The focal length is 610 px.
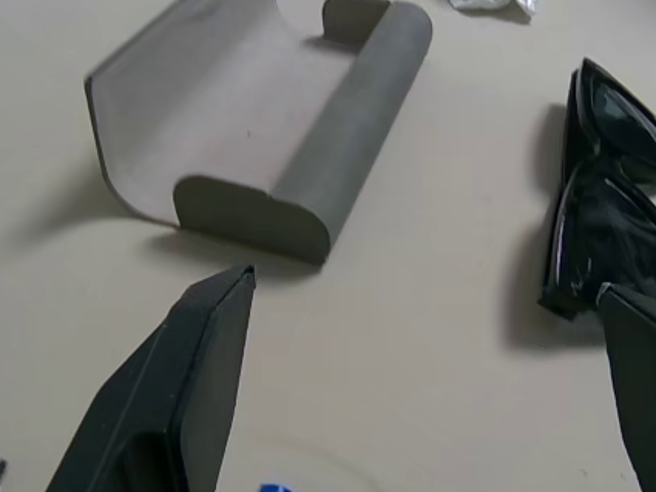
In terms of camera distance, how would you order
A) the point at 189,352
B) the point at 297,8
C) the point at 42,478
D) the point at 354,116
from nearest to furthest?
the point at 189,352 < the point at 42,478 < the point at 354,116 < the point at 297,8

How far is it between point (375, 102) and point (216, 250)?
100mm

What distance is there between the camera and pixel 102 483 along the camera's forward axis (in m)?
0.071

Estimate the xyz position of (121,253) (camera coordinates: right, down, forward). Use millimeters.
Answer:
(-82, 3, 249)

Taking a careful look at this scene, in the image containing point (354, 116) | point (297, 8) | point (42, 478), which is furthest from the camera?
point (297, 8)

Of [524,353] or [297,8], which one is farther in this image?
[297,8]

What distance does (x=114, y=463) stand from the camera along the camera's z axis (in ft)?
0.243

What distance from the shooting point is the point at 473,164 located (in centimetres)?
29.0

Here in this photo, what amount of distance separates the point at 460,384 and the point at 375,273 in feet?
0.190

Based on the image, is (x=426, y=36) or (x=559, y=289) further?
(x=426, y=36)

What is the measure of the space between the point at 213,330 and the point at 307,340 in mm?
125

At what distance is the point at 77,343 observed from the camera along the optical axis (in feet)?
0.722

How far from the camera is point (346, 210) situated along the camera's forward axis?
25.0 centimetres

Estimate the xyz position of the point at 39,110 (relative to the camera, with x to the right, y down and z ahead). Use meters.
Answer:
(-0.142, -0.067, 0.312)

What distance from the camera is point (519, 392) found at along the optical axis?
206mm

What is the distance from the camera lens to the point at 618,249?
23.1cm

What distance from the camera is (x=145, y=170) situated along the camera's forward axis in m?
0.275

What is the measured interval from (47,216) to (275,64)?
0.152 meters

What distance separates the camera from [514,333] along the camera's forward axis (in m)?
0.222

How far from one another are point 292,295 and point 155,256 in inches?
2.30

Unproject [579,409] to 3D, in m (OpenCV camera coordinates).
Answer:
(0.086, 0.056, 0.201)

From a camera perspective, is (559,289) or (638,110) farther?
(638,110)

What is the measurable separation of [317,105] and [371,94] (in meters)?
0.047
